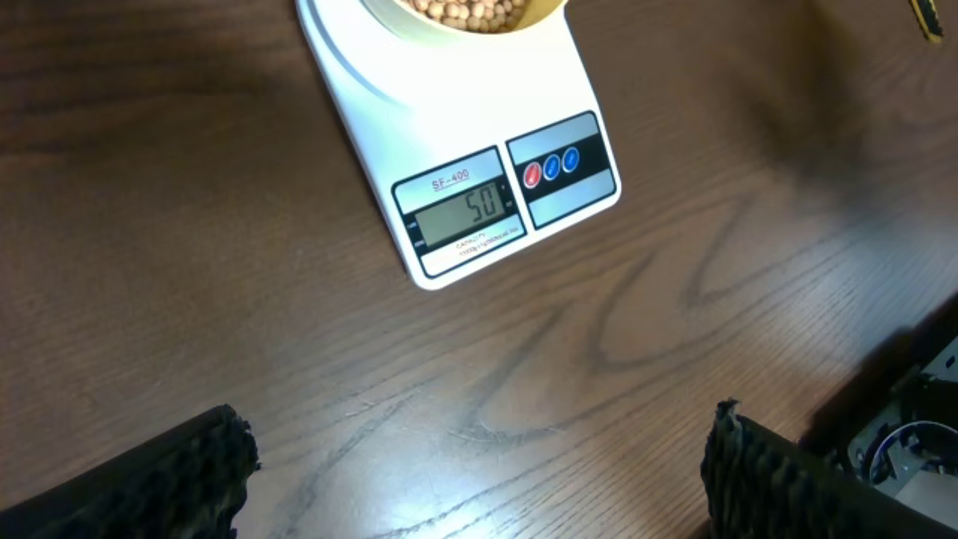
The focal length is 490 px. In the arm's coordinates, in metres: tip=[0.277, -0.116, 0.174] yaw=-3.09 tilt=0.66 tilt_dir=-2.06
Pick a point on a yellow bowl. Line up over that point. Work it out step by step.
Yellow bowl: pixel (410, 24)
Where the gripper would land: (355, 362)
Offset right in the image ≈ 0.008 m
Offset up in the image ≈ 0.151 m
Image right, in the arm's axes = (cos(yaw), sin(yaw)) = (cos(-3.09), sin(-3.09)) = (-0.999, -0.052)
Image up, in the arm's axes = (-sin(yaw), cos(yaw)) = (0.052, -0.999)
Move = offset right × image right + offset up × image up = 0.008 × (-0.999, -0.052) + 0.151 × (0.052, -0.999) = (0.000, -0.151) m
Goal = tip + move = (0.277, -0.116) + (0.000, -0.151) = (0.277, -0.267) m
Length of the move = √(0.000² + (-0.151)²) = 0.151 m
Lined up before the move (within 0.02 m)? 0.151 ≥ 0.02, so no
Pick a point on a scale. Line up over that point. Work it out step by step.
Scale: pixel (473, 119)
Where the gripper would land: (355, 362)
Offset right in the image ≈ 0.055 m
Offset up in the image ≈ 0.135 m
Image right, in the arm's axes = (cos(yaw), sin(yaw)) = (cos(-3.09), sin(-3.09)) = (-0.999, -0.052)
Image up, in the arm's axes = (-sin(yaw), cos(yaw)) = (0.052, -0.999)
Move = offset right × image right + offset up × image up = 0.055 × (-0.999, -0.052) + 0.135 × (0.052, -0.999) = (-0.048, -0.138) m
Goal = tip + move = (0.277, -0.116) + (-0.048, -0.138) = (0.229, -0.254) m
Length of the move = √((-0.048)² + (-0.138)²) = 0.146 m
Lined up before the move (within 0.02 m)? 0.146 ≥ 0.02, so no
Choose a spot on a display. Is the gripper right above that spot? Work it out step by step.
Display: pixel (470, 208)
Where the gripper would land: (355, 362)
Offset right in the image ≈ 0.057 m
Offset up in the image ≈ 0.085 m
Image right, in the arm's axes = (cos(yaw), sin(yaw)) = (cos(-3.09), sin(-3.09)) = (-0.999, -0.052)
Image up, in the arm's axes = (-sin(yaw), cos(yaw)) = (0.052, -0.999)
Move = offset right × image right + offset up × image up = 0.057 × (-0.999, -0.052) + 0.085 × (0.052, -0.999) = (-0.053, -0.088) m
Goal = tip + move = (0.277, -0.116) + (-0.053, -0.088) = (0.224, -0.204) m
Length of the move = √((-0.053)² + (-0.088)²) = 0.103 m
Lined up (within 0.02 m)? 0.103 ≥ 0.02, so no
